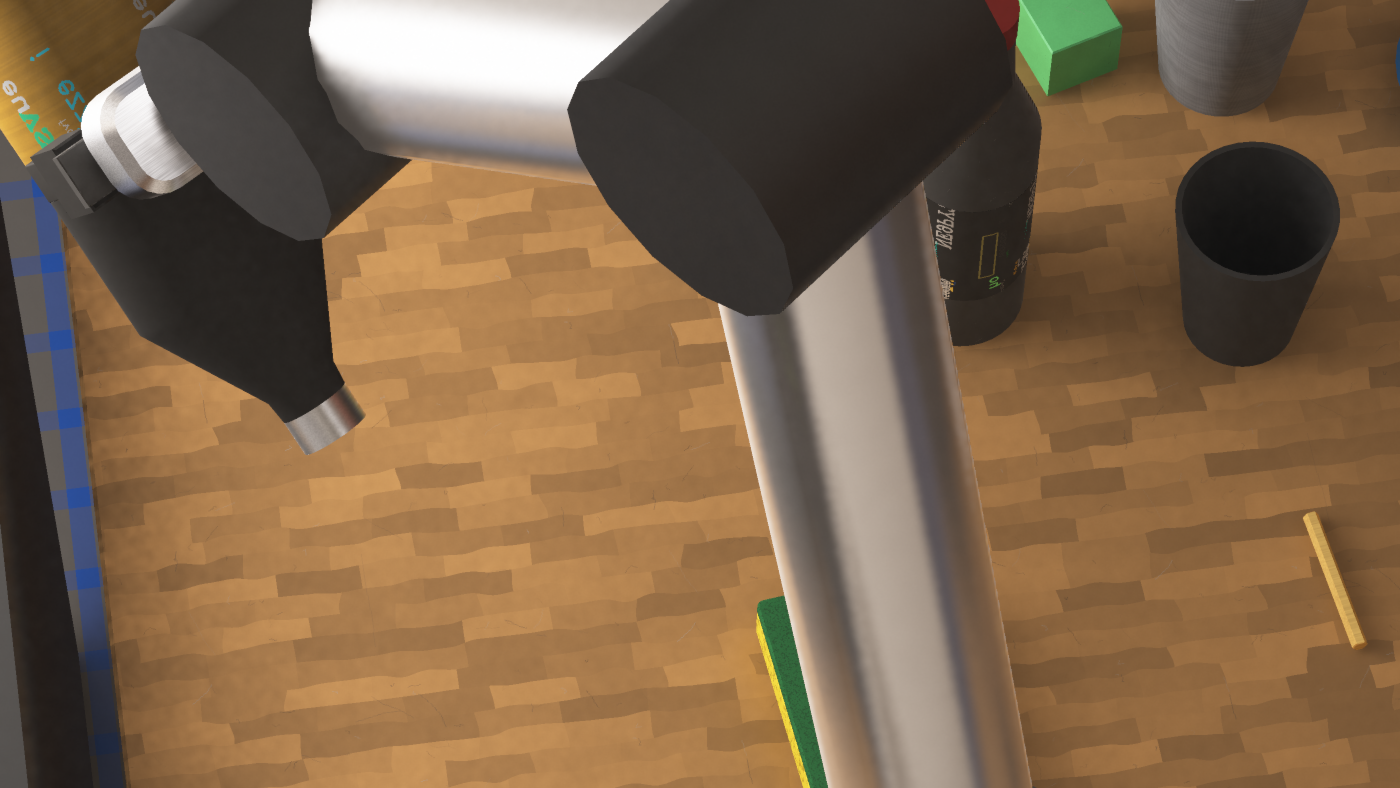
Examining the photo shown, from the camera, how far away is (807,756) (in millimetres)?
2555

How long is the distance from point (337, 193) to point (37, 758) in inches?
22.35

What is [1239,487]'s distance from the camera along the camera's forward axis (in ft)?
8.710

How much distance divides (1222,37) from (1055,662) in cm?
30.3

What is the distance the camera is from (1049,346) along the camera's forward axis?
2691mm

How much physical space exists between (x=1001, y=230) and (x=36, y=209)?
128.0 centimetres

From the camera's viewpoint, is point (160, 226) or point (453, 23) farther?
point (160, 226)

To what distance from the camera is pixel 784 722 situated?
8.487 ft

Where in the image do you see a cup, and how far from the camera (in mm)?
(1251, 248), 2694 mm

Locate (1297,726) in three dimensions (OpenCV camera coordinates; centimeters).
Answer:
(26.4, 14.7, 259.3)

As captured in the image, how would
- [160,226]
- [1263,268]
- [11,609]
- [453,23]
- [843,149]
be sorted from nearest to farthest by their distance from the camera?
[843,149] → [453,23] → [160,226] → [11,609] → [1263,268]

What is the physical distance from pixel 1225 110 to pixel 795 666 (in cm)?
36.8

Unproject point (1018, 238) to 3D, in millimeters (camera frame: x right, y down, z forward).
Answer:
(143, -70, 2630)

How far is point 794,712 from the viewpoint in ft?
8.418

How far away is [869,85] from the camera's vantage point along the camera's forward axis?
1895 millimetres

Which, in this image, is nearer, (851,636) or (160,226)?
(851,636)

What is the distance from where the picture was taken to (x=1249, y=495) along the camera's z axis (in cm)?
265.3

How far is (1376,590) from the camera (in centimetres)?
262.9
